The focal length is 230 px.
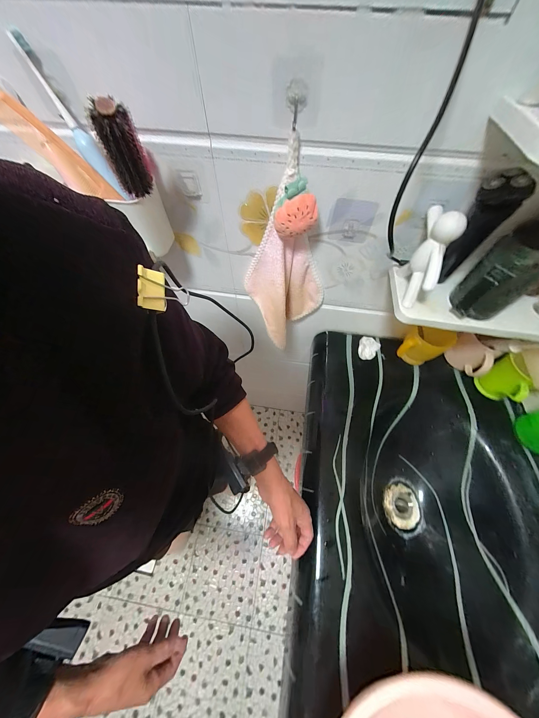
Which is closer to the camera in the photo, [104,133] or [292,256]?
[104,133]

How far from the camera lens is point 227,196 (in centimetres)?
39.0

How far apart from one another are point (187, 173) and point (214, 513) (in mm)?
1257

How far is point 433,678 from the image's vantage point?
0.901 feet

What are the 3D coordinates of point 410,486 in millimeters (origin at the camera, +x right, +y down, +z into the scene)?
(348, 315, 575)

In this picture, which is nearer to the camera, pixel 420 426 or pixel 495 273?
pixel 495 273

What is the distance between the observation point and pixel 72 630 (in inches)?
12.71

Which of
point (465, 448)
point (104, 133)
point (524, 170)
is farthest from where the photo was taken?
point (465, 448)

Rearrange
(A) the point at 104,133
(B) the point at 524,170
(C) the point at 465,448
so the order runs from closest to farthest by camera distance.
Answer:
1. (A) the point at 104,133
2. (B) the point at 524,170
3. (C) the point at 465,448

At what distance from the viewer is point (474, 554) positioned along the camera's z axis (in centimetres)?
46.3

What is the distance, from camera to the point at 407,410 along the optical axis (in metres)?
0.581

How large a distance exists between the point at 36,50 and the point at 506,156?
1.926 feet

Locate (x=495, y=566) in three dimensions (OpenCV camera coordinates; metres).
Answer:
(0.425, 0.390, 0.437)

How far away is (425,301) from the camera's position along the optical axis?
0.389 metres

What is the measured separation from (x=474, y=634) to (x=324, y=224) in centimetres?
74.8

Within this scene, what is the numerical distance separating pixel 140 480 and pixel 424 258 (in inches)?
21.28

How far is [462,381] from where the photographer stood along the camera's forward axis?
0.572 m

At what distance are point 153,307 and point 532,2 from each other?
0.420 metres

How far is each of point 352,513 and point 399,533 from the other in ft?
0.468

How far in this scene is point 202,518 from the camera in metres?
1.082

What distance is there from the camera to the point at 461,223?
0.300 metres

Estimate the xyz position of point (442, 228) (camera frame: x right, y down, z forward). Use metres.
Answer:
(0.232, -0.176, 0.312)

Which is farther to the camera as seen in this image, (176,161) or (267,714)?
(267,714)
